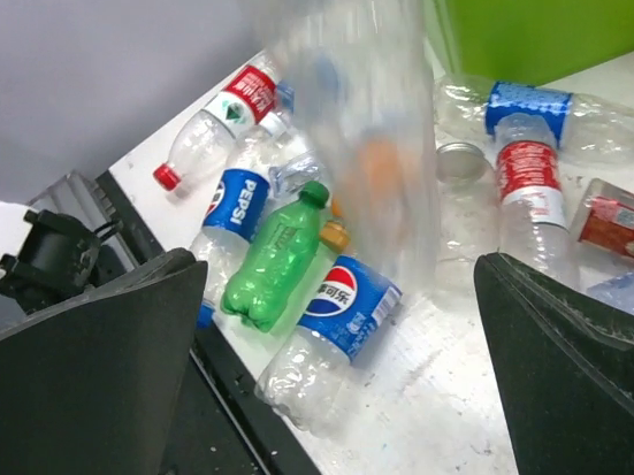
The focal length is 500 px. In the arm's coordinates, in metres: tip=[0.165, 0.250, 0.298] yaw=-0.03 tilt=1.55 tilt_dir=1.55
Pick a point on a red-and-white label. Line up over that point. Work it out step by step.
Red-and-white label: at (528, 184)
Going straight down, the gripper lands at: (465, 459)
Error right in the picture ≈ 0.088 m
Error up in the picture ≈ 0.186 m
Picture right, in the arm's axes = (cos(yaw), sin(yaw)) = (cos(-0.03), sin(-0.03)) = (1.000, -0.030)
Picture up, in the arm's axes = (-sin(yaw), cos(yaw)) = (0.030, 1.000)
Move = error right · picture right + error up · picture up = 0.088 · (1.000, -0.030) + 0.186 · (0.030, 1.000) = (0.094, 0.183) m
Goal = tip + move = (0.165, 0.250) + (0.094, 0.183) = (0.259, 0.433) m
Distance to move = √(0.094² + 0.183²) = 0.206 m
Lined up before moving (within 0.02 m)? 0.206 ≥ 0.02, so no
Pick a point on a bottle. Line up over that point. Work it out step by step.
Bottle: at (535, 239)
Going straight down, the gripper lands at: (465, 459)
Error right in the picture ≈ 0.083 m
Error up in the picture ≈ 0.140 m
Picture right, in the arm's axes = (cos(yaw), sin(yaw)) = (cos(-0.03), sin(-0.03)) = (1.000, -0.030)
Picture up, in the arm's axes = (-sin(yaw), cos(yaw)) = (0.030, 1.000)
Move = error right · picture right + error up · picture up = 0.083 · (1.000, -0.030) + 0.140 · (0.030, 1.000) = (0.087, 0.138) m
Goal = tip + move = (0.165, 0.250) + (0.087, 0.138) = (0.252, 0.388) m
Distance to move = √(0.087² + 0.138²) = 0.163 m
Lined up before moving (within 0.02 m)? 0.163 ≥ 0.02, so no
